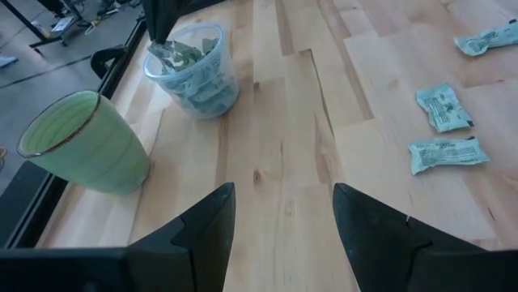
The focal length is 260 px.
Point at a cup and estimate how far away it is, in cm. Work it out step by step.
Position in the image: (79, 142)
Endpoints: (69, 180), (113, 107)
Size in the image = sqrt((113 - 69)^2 + (180 - 107)^2) = 85 px
True size ≈ 8.3 cm
Distance from the camera = focal length * true size / size in the image = 260 * 8.3 / 85 = 25.4 cm
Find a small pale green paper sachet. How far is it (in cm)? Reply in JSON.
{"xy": [434, 152], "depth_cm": 22.0}
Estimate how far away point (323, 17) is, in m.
0.413
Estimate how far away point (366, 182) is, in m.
0.229
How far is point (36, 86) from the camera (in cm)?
296.9
